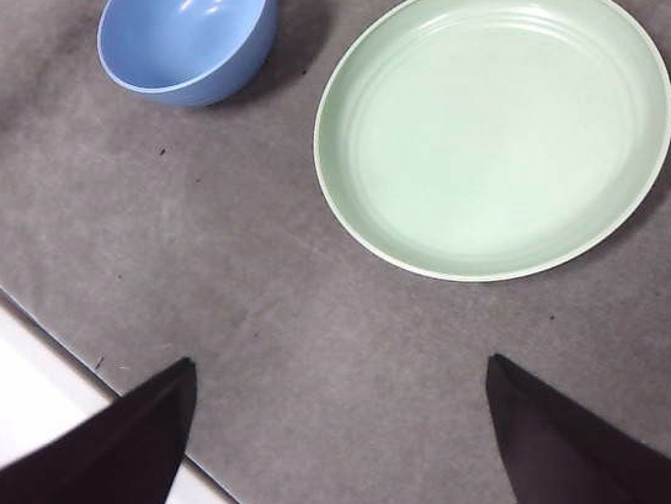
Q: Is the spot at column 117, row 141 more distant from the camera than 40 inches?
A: No
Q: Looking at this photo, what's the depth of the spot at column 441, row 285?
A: ~12.7 inches
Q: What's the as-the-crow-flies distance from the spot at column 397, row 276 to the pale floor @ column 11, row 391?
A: ~11.0 inches
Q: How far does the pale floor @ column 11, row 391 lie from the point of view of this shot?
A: ~15.4 inches
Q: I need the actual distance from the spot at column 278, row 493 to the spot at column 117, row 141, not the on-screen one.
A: ~11.5 inches
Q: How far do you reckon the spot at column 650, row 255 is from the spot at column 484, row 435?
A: ~5.1 inches
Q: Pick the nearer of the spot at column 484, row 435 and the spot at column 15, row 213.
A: The spot at column 484, row 435
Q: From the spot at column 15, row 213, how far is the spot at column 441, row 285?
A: ~13.6 inches
